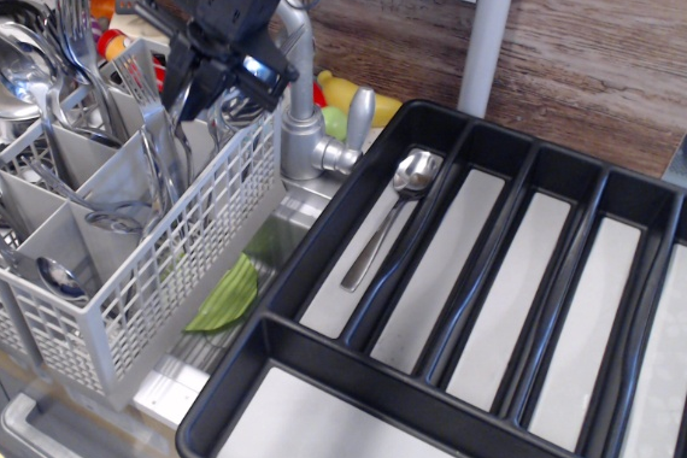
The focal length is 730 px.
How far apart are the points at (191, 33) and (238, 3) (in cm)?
3.9
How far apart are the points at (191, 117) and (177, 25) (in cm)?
5.3
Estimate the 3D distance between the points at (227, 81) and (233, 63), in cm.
1.2
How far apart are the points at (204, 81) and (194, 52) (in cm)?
1.7
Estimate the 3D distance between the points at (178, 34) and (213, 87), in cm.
3.5
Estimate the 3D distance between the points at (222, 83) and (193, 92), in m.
0.020
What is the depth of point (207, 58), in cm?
41.6
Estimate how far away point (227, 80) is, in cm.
41.3
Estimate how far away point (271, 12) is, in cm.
42.4
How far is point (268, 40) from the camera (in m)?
0.415
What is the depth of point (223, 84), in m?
0.412
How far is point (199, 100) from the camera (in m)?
0.421
